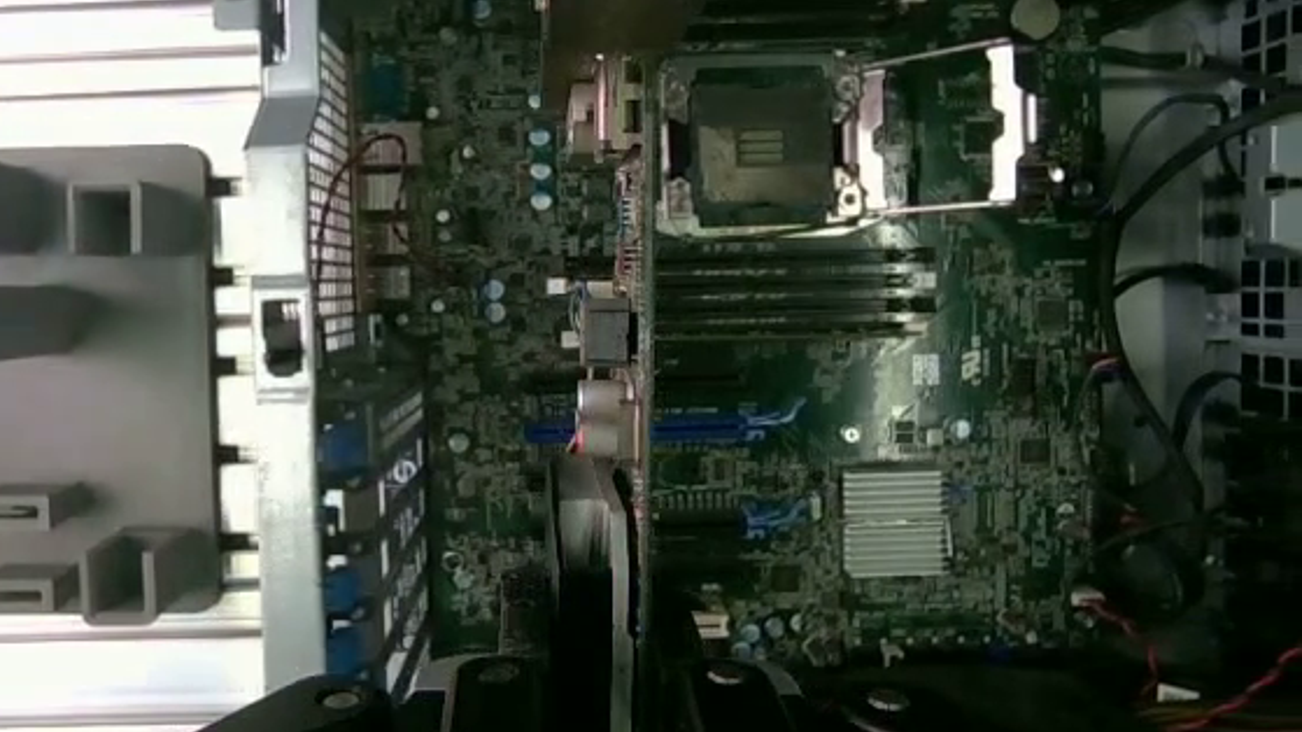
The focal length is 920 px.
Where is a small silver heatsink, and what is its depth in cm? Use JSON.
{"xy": [895, 532], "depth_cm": 38.1}
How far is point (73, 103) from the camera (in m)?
0.407
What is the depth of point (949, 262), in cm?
38.1
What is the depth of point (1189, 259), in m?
0.394
